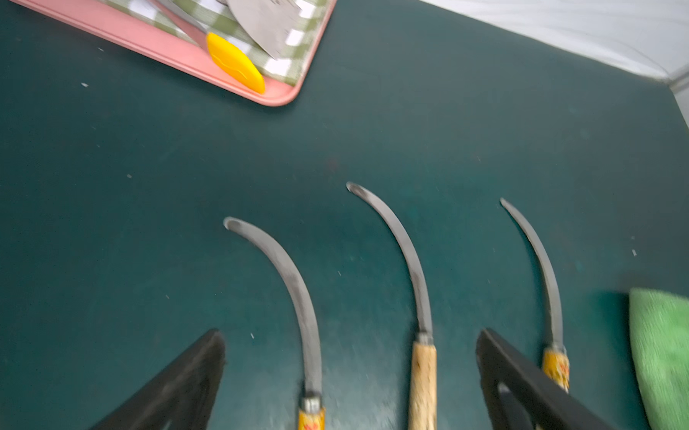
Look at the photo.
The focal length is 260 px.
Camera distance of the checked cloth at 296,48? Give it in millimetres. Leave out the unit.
297
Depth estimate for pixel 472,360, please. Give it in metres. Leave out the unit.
0.262
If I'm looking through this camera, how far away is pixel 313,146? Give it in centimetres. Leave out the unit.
28.3
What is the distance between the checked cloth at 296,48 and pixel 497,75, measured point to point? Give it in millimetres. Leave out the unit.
316
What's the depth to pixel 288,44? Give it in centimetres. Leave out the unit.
29.9
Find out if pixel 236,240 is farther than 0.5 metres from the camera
No.
